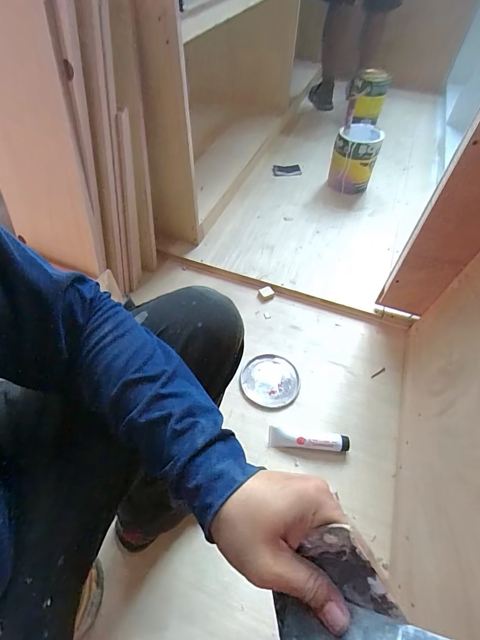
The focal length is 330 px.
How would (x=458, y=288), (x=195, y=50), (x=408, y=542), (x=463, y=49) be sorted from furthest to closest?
(x=463, y=49) > (x=195, y=50) > (x=458, y=288) > (x=408, y=542)

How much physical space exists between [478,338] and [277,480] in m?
0.540

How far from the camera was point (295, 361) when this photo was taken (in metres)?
0.856

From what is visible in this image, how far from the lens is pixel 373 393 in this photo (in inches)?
31.56

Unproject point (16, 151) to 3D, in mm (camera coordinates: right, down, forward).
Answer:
(-563, -424, 831)

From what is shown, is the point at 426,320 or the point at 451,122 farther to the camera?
the point at 451,122

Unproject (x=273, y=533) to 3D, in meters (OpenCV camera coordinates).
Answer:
(0.022, 0.142, 0.220)

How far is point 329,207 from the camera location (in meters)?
1.171

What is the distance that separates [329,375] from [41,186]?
92.9 centimetres

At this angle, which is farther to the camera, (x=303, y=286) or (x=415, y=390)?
(x=303, y=286)

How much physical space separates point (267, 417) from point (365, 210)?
32.06 inches

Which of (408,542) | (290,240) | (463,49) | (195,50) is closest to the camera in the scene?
(408,542)

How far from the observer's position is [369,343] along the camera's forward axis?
2.880ft

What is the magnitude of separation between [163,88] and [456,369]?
741mm

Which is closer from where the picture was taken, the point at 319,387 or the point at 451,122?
the point at 319,387

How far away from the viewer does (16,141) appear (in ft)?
2.643

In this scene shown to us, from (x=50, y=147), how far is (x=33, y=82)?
0.158 meters

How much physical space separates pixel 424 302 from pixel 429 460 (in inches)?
14.87

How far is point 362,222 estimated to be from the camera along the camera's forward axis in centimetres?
114.5

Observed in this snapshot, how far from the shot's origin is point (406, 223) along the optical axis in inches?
45.14

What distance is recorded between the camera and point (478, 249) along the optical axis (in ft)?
2.218

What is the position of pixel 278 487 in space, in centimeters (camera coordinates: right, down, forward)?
(2.8, 12.2, 24.0)

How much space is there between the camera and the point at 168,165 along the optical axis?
80.6cm
